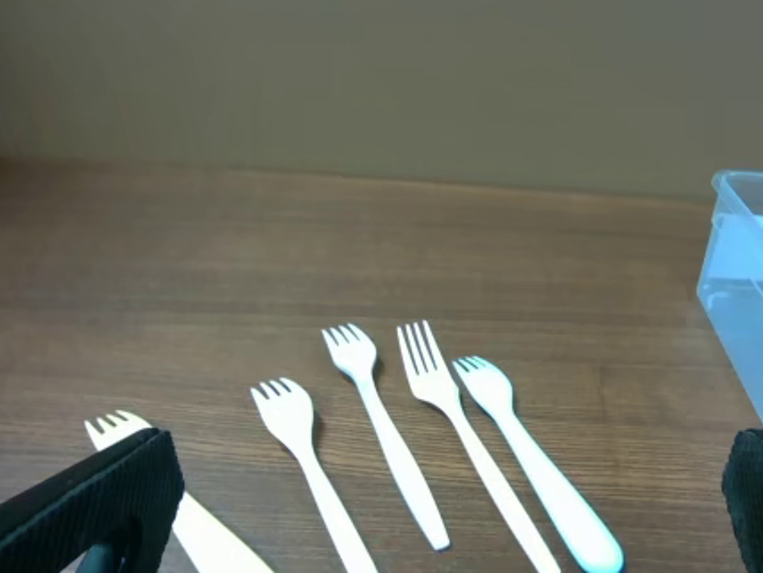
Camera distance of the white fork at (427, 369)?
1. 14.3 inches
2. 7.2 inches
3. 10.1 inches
1
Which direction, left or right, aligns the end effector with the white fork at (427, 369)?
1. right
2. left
2
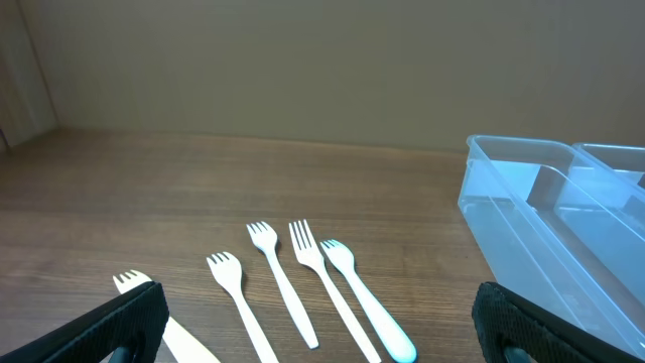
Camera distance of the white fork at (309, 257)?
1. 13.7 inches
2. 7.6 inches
1
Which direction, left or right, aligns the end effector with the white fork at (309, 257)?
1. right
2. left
2
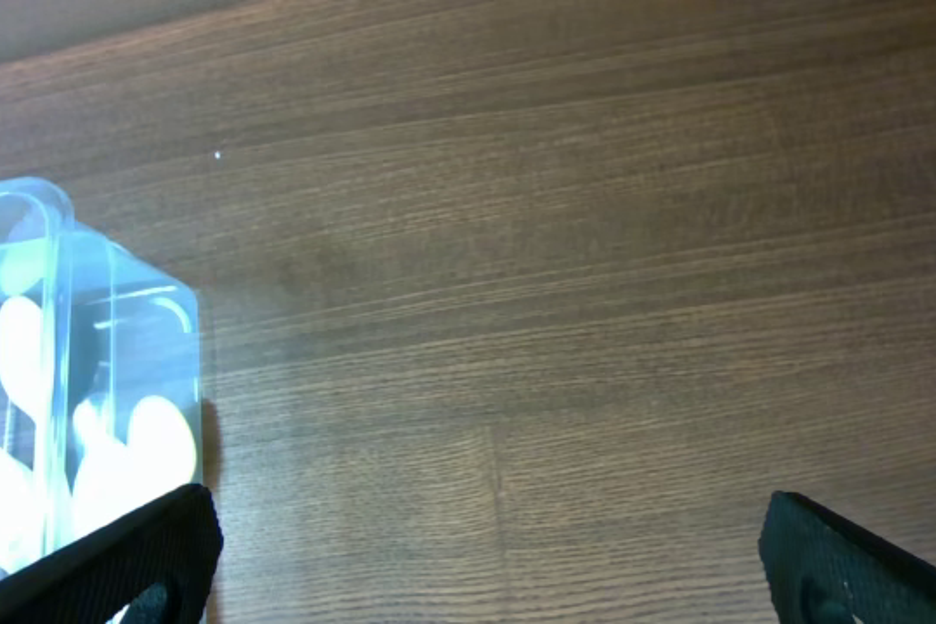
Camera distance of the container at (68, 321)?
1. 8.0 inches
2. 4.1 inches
1
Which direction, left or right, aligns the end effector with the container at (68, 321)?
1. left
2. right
1
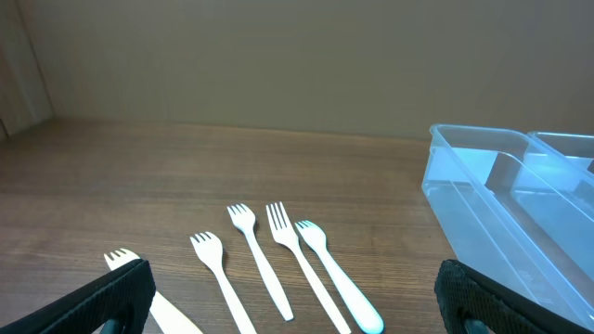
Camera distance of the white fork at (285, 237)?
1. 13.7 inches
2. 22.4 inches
1
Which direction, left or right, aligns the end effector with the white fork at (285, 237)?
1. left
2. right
1
